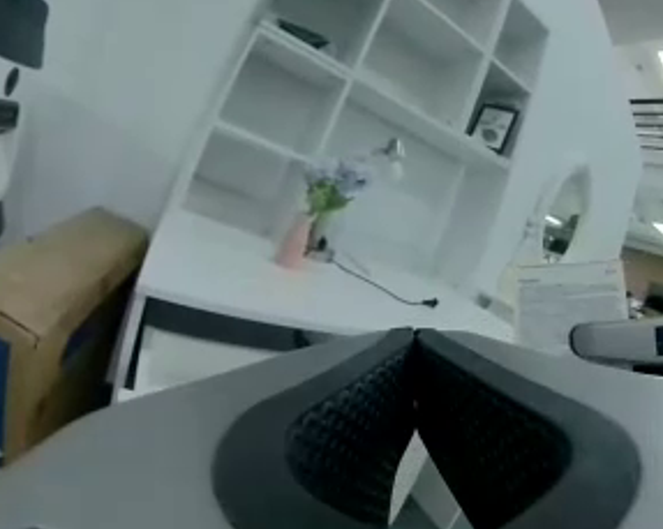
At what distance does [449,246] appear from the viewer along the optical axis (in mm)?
1339

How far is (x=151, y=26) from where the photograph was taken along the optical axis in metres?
0.814

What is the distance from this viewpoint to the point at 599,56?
4.762 feet

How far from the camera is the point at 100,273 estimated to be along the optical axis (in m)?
0.615

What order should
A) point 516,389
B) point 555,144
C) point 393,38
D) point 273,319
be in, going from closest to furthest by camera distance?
point 516,389 < point 273,319 < point 393,38 < point 555,144

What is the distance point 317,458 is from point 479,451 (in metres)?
0.041

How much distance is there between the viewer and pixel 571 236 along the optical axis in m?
1.756

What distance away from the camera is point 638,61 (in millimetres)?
3614

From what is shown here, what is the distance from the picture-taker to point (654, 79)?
145.59 inches

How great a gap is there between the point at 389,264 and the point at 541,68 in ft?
3.185

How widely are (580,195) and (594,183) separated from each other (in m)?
0.164

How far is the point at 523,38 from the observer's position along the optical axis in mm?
1064

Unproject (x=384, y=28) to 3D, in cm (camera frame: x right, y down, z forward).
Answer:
(15.7, -80.2, 100.5)

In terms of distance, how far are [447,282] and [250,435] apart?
4.395 feet

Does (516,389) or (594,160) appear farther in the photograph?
(594,160)

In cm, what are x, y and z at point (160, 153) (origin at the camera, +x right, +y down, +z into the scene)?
(-49.7, -28.8, 94.9)

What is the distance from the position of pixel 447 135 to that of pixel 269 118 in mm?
561

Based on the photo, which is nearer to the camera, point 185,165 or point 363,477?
point 363,477

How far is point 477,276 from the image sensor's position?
1.228 metres

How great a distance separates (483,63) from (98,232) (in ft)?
3.915

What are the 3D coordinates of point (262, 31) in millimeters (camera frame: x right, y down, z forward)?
(-188, -528, 703)

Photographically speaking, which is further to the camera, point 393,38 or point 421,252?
point 421,252

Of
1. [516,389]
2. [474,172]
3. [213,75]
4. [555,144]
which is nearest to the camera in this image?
[516,389]
